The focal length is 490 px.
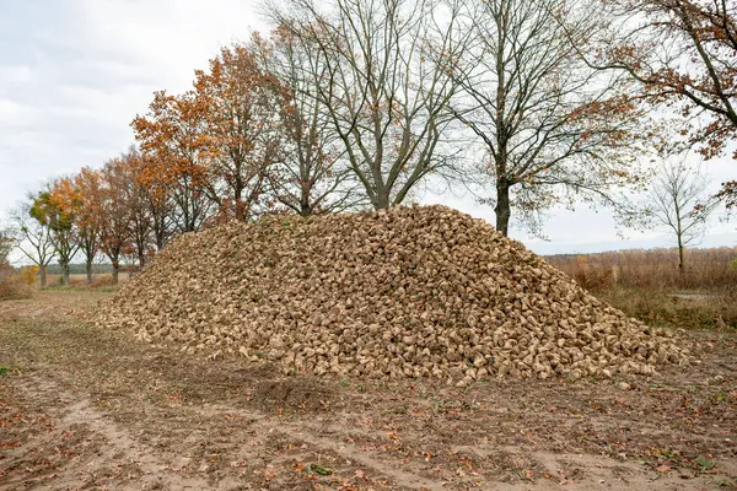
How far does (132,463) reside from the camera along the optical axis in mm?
3994

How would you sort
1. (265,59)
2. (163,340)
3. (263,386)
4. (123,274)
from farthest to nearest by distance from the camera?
1. (123,274)
2. (265,59)
3. (163,340)
4. (263,386)

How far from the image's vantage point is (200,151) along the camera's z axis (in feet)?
62.2

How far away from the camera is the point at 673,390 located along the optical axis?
5.71 metres

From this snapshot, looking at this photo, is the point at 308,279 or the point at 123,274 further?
the point at 123,274

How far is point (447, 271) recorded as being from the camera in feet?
27.0

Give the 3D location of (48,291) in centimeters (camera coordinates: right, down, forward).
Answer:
(-1594, 229, 2464)

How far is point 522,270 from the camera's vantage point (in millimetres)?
8430

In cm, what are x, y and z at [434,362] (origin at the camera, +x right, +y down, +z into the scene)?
(87, 154, 651)

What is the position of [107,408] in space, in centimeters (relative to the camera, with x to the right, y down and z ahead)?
(-289, 180, 547)

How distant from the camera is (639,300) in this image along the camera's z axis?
1132 cm

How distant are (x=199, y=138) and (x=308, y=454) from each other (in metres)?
16.6

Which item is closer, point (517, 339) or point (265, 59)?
point (517, 339)

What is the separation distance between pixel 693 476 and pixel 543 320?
12.2 feet

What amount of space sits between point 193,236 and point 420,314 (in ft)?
28.5

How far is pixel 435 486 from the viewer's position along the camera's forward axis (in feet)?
11.6

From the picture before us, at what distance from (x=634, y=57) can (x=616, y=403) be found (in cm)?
959

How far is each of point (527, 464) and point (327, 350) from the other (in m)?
3.53

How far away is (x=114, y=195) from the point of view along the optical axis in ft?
87.2

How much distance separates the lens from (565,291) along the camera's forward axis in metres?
8.30

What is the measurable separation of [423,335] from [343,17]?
1190cm

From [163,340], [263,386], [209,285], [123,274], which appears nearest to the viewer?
[263,386]

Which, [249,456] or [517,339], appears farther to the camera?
[517,339]
